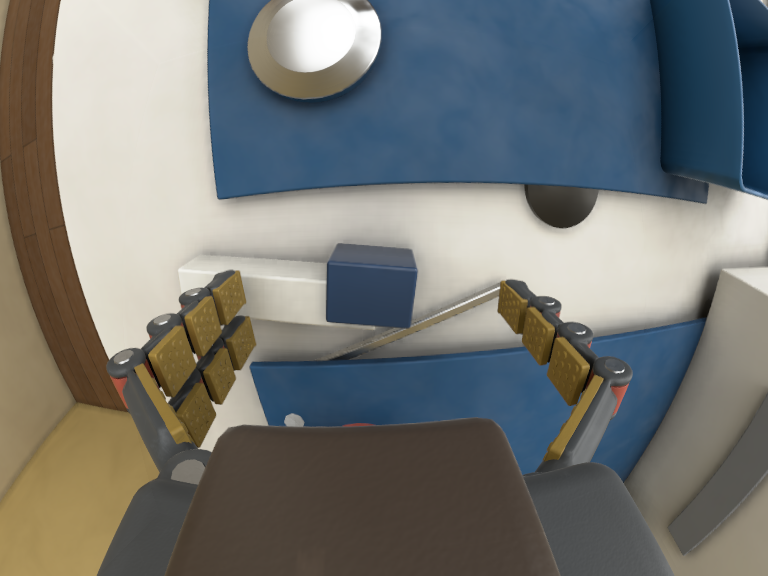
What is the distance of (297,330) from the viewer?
23.8 cm

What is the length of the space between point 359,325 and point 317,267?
1.77 inches

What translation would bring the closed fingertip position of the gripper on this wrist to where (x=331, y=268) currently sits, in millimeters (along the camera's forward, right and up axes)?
(10, -23, 18)

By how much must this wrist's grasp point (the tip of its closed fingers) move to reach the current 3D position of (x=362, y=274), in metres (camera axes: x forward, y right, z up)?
(0.011, -0.006, 0.015)

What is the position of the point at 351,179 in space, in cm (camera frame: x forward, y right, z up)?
(18.7, -1.9, 6.3)

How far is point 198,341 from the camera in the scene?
0.377 feet

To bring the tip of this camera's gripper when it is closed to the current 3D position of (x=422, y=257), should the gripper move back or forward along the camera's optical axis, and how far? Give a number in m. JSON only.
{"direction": "forward", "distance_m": 0.051}

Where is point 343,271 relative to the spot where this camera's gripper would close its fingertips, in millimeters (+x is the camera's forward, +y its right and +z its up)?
(10, -16, 16)

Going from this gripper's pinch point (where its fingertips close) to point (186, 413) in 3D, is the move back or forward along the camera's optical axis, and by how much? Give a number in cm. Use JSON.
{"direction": "back", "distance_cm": 6.9}

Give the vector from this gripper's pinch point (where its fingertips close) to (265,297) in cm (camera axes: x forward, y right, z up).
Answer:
(2.1, -6.5, 0.2)

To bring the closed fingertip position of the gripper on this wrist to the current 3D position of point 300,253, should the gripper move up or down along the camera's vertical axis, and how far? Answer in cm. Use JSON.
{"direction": "up", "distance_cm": 3.0}

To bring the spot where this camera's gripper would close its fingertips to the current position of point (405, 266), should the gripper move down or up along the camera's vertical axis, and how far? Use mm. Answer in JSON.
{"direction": "up", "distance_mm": 19}

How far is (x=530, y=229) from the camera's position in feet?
0.70

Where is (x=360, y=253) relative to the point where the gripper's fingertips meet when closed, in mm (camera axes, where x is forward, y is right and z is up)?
(26, -8, 28)

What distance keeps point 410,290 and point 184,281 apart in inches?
5.58

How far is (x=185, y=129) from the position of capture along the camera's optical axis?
17.8cm

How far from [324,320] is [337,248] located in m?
0.04

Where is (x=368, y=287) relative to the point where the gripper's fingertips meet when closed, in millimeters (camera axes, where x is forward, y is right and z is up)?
(14, -3, 8)

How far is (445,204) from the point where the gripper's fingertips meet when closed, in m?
0.08

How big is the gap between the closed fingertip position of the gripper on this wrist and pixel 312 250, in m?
0.07
